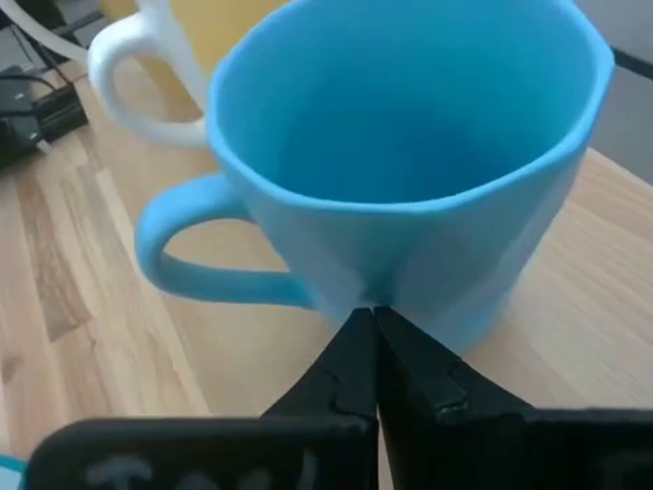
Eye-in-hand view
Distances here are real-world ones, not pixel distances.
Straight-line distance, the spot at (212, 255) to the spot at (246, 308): 0.035 meters.
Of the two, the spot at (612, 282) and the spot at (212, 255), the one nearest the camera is the spot at (612, 282).
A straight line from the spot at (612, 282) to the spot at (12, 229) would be 0.535 meters long.
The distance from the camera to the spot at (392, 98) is 0.135 meters.
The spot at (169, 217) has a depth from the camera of 0.111 meters.
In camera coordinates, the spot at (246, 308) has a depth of 0.179 meters.
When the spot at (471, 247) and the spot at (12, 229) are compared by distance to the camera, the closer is the spot at (471, 247).
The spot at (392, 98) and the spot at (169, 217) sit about 0.075 meters from each other.
